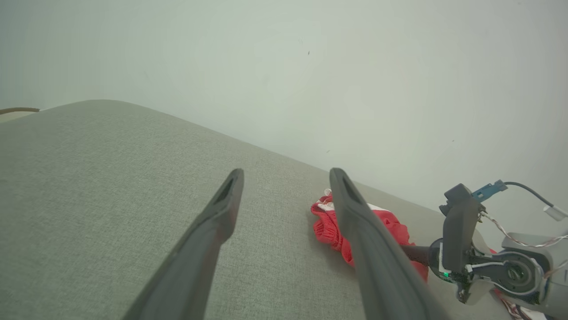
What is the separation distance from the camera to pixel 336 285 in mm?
251

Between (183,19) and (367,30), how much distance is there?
0.48m

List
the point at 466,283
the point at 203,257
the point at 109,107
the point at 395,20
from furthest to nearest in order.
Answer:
the point at 395,20 > the point at 109,107 > the point at 466,283 > the point at 203,257

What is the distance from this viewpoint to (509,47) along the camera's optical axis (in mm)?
591

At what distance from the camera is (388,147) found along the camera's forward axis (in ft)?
2.37

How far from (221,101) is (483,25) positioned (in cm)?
76.5

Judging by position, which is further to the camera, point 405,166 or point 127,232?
point 405,166

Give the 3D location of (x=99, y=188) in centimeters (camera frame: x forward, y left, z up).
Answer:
(23.6, 20.8, -2.2)

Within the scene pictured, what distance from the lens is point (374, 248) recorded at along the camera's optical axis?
0.219ft

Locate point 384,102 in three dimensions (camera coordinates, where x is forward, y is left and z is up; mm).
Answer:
(656, -305, 202)

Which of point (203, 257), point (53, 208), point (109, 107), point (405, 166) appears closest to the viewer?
point (203, 257)

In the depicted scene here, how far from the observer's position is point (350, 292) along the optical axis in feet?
0.82

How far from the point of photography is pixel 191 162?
0.33 metres

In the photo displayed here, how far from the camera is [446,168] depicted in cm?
76.4

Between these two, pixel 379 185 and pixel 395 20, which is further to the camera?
pixel 379 185

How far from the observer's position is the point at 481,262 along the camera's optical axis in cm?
24.1

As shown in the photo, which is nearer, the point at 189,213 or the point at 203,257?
the point at 203,257

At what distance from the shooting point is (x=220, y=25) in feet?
1.81

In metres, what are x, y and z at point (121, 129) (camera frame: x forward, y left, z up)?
(0.351, 0.270, 0.066)

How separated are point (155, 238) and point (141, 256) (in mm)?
22

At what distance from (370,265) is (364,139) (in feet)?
2.29

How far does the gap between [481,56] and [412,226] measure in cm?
56.2

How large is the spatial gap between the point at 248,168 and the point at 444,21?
660 millimetres
